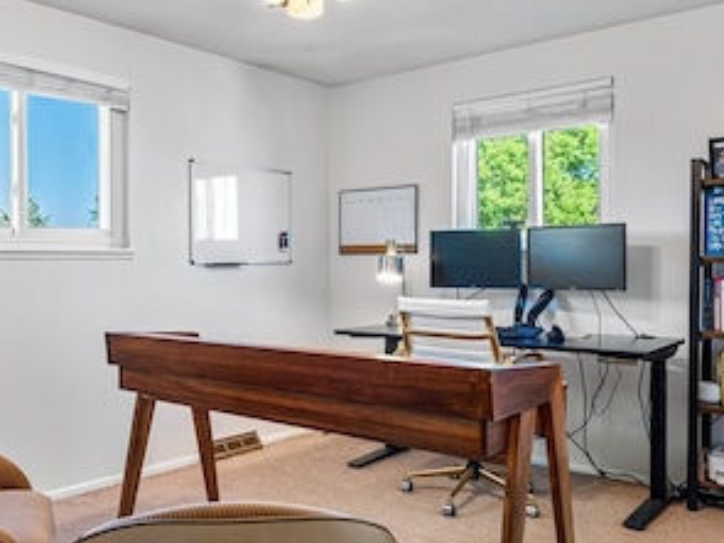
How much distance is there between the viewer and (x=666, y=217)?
14.2 ft

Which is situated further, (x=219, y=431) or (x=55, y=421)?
(x=219, y=431)

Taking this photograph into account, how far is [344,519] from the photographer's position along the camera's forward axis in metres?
1.23

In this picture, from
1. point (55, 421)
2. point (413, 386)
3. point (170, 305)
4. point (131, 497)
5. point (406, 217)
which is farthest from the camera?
point (406, 217)

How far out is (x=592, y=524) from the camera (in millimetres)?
3614

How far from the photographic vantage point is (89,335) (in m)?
3.66

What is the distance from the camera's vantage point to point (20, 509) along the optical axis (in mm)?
2034

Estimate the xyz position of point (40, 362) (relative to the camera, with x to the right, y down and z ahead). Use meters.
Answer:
(-1.60, 0.45, 3.41)

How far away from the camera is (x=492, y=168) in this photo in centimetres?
487

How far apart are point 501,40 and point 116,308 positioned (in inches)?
106

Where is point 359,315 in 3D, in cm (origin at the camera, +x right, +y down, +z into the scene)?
(-6, 31, 532)

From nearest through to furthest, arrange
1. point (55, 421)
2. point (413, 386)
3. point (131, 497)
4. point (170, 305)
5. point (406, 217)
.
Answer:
point (413, 386) < point (131, 497) < point (55, 421) < point (170, 305) < point (406, 217)

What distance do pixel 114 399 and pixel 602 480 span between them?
106 inches

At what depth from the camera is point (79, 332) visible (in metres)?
3.61

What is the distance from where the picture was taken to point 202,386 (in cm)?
244

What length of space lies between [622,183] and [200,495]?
9.29 ft

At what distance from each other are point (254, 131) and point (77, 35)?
1428 millimetres

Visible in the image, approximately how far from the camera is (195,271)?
14.1 ft

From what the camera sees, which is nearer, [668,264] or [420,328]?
[420,328]

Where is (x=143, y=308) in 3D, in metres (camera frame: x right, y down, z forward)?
(-1.23, 0.21, 3.98)

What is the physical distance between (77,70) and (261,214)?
1606 mm

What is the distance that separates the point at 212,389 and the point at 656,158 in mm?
2941

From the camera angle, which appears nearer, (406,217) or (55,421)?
(55,421)
